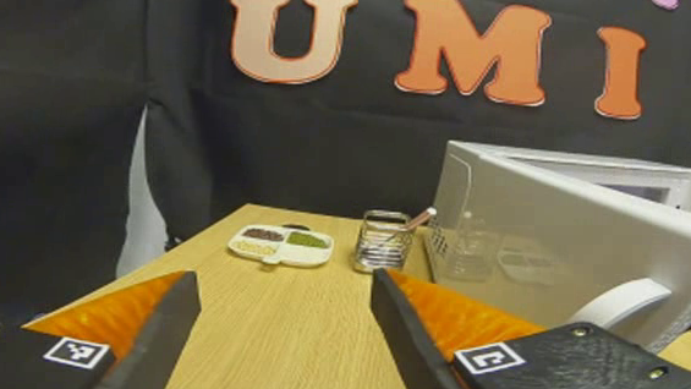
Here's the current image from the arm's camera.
Input: Hey, which is nearer the camera, point x=28, y=72 or point x=192, y=110?
Output: point x=28, y=72
Input: Hey, which is nearer the camera, point x=240, y=357 or point x=241, y=111?
Output: point x=240, y=357
Input: Hey, which is nearer the camera, point x=223, y=247 or point x=229, y=48?
Output: point x=223, y=247
Input: How far is point x=254, y=378 from where the picture was taken? (in millimeters) Digits only.
Output: 307
Input: What's the as-the-crow-flies distance from point x=223, y=247 to point x=240, y=357? (in millimeters) Digits only.
Output: 295
Input: Based on this photo, what's the distance between point x=241, y=111 and point x=28, y=72? (in millimeters) Digits only.
Output: 537
Input: What is the direct line distance between point x=254, y=378 and point x=192, y=110? (in millimeters) Digits only.
Output: 912
